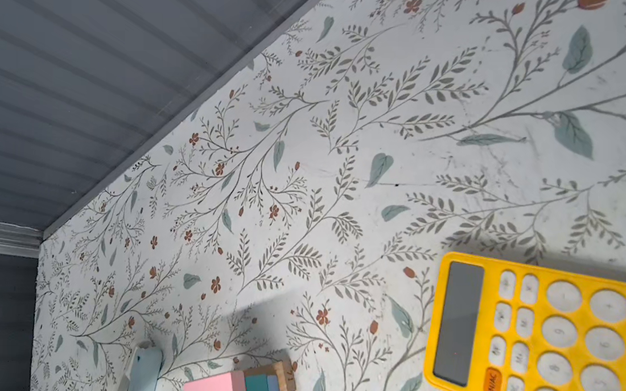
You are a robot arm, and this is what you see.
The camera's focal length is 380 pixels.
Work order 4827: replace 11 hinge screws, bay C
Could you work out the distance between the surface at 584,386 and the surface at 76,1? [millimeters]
525 mm
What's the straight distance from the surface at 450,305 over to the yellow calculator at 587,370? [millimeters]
73 mm
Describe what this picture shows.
A yellow calculator with white buttons lies on a white surface with a leaf and flower pattern, with a few partly visible objects along the bottom edge and a grey ridged surface at the upper left.
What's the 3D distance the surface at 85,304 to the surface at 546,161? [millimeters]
626 mm
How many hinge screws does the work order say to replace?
11 hinge screws
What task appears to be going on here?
No clear task is under way; the camera is just viewing a few objects on a patterned surface.
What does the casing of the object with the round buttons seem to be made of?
Plastic
